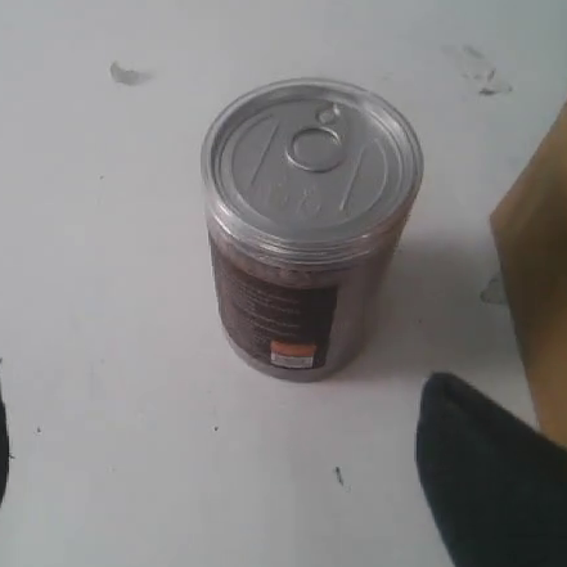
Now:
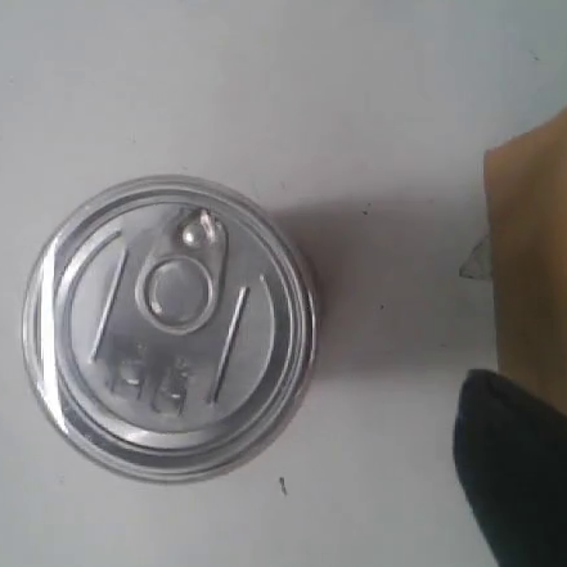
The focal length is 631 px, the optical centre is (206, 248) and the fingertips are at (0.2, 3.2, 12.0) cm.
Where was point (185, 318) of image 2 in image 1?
[320, 163]
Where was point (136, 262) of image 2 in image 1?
[284, 131]
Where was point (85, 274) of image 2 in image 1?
[244, 139]
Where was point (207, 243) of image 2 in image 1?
[337, 120]
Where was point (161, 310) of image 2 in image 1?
[302, 158]
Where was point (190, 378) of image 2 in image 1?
[324, 197]
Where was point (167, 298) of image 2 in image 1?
[306, 152]
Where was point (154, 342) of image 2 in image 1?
[296, 177]
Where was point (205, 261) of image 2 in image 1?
[335, 130]
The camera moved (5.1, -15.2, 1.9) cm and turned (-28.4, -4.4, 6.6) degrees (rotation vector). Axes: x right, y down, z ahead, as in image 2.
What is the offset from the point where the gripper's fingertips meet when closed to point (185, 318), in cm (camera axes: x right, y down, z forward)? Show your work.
In image 1: (320, 163)
Lens distortion: small
Without the rotation = (320, 163) rotated by (28.4, 4.4, -6.6) degrees = (370, -238)
Disparity in y = -238 - 318 = -556 px
Pixels from centre = -238 - 248 = -486 px
Depth = (focal length * move down - pixels from centre * move ahead) / disparity = (631 * (-15.2) - (-486) * 1.9) / (-556) = (-9591.2 - (-923.4)) / (-556) = -8667.8 / (-556) = 15.6 cm
Right of the camera = (x - centre x) * depth / focal length = (185 - 206) * 15.6 / 631 = -0.5 cm
Down from the camera = (y - centre y) * depth / focal length = (318 - 248) * 15.6 / 631 = 1.7 cm
Offset = (right, down, depth) - fingertips = (-0.5, 1.7, 15.6) - (0.2, 3.2, 12.0) = (-0.7, -1.5, 3.6) cm
If I closed now, would that point be between the fingertips? no
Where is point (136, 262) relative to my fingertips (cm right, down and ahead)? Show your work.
In image 1: (284, 131)
Lens distortion: small
Without the rotation = (284, 131) rotated by (28.4, 4.4, -6.6) degrees = (323, -281)
Disparity in y = -281 - 262 = -543 px
Pixels from centre = -281 - 248 = -529 px
Depth = (focal length * move down - pixels from centre * move ahead) / disparity = (631 * (-15.2) - (-529) * 1.9) / (-543) = (-9591.2 - (-1005.1)) / (-543) = -8586.1 / (-543) = 15.8 cm
Right of the camera = (x - centre x) * depth / focal length = (136 - 206) * 15.8 / 631 = -1.8 cm
Down from the camera = (y - centre y) * depth / focal length = (262 - 248) * 15.8 / 631 = 0.4 cm
Offset = (right, down, depth) - fingertips = (-1.8, 0.4, 15.8) - (0.2, 3.2, 12.0) = (-2.0, -2.8, 3.8) cm
If I closed now, would that point be between the fingertips? no
